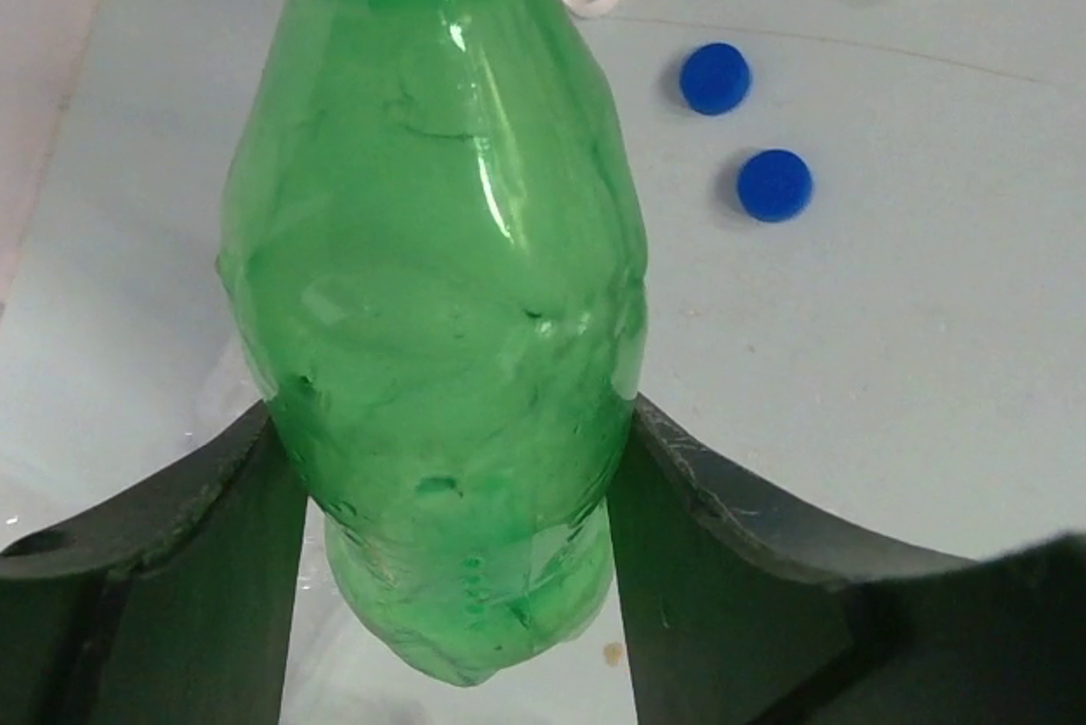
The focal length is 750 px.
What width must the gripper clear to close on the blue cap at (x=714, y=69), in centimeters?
3.0cm.
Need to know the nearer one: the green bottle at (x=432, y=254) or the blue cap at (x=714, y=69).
The green bottle.
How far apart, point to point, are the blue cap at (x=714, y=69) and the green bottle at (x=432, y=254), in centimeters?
29.0cm.
